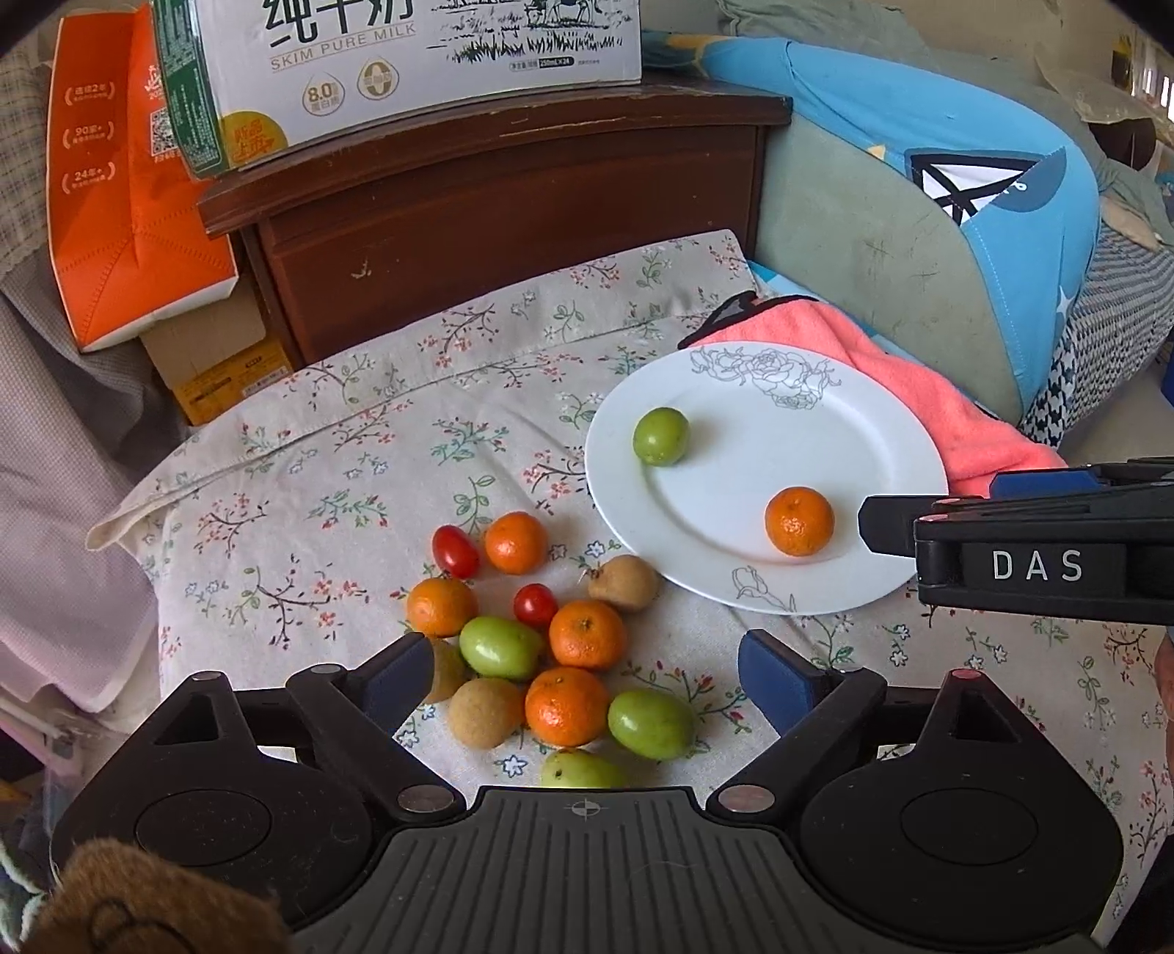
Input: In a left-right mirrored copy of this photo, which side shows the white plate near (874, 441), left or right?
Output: left
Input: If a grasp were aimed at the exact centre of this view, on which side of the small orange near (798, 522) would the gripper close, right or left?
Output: left
